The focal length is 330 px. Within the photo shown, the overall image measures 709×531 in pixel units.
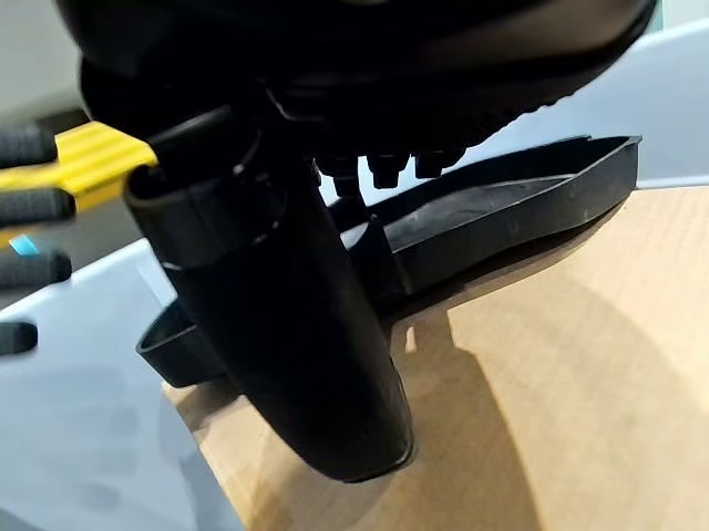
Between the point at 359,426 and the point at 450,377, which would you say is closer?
the point at 359,426

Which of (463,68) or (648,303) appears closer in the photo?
(463,68)

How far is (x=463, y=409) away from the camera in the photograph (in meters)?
0.105

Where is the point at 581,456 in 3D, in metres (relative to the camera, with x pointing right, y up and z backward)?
(0.056, -0.046, -0.083)

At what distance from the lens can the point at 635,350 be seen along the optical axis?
0.328 ft

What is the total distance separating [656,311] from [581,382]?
0.037 m

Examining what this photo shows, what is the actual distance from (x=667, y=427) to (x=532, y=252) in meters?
0.091

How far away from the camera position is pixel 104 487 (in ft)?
0.713

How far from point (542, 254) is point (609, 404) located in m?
0.079

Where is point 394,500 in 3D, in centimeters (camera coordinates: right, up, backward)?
(1.1, -6.2, -9.0)

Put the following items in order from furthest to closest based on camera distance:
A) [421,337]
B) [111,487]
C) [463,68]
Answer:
[111,487]
[421,337]
[463,68]

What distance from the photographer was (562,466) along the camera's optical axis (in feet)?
0.271

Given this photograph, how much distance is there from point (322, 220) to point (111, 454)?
25.9cm

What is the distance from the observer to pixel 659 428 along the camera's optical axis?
0.081m

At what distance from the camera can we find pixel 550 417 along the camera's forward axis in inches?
3.69

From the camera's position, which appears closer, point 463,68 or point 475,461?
point 463,68

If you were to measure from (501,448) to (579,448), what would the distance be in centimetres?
1.9

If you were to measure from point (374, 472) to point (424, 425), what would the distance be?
0.024 meters

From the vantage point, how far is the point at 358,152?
0.223ft

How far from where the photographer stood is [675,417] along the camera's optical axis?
0.081 metres

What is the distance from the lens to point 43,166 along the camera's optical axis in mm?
129

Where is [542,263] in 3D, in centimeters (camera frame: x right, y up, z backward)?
(8.3, 0.4, -14.8)

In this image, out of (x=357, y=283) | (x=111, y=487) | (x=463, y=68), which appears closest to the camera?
(x=463, y=68)
